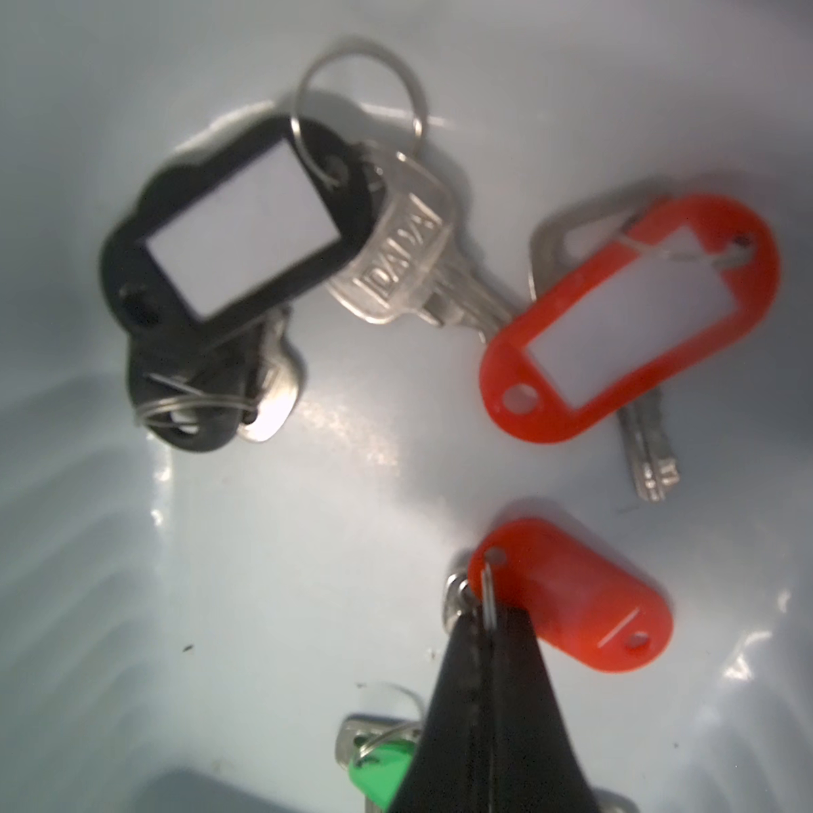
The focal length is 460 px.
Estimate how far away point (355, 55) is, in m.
0.065
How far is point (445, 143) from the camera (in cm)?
6.8
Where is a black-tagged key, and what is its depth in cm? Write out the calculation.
Pixel: (235, 232)
Edges: (111, 310), (355, 152)
Span in the image = √((355 − 111)² + (310 − 152)²) = 291 px
Real span ≈ 4.3 cm
Distance from the camera = focal length × real span ÷ span in the image = 460 × 4.3 ÷ 291 = 6.8 cm
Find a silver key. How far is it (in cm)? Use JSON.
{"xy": [411, 272], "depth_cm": 7.3}
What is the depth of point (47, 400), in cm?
7.8
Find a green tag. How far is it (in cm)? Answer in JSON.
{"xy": [379, 772], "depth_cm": 11.8}
